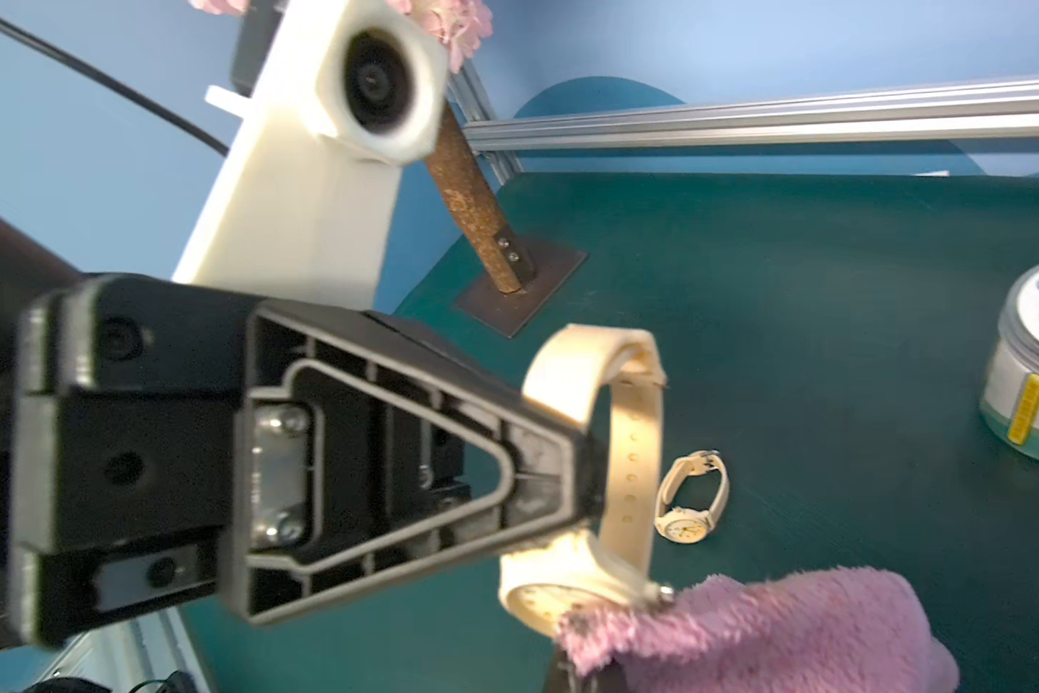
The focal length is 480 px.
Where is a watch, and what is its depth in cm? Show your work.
Pixel: (682, 524)
Endpoints: (679, 542), (705, 450)
Size in the image = sqrt((705 - 679)^2 + (542 - 450)^2) = 96 px
Actual size: about 7.1 cm
Depth = focal length * actual size / size in the image = 480 * 7.1 / 96 = 35.5 cm
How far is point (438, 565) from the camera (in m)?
0.105
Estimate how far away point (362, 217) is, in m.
0.130
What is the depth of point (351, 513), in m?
0.117
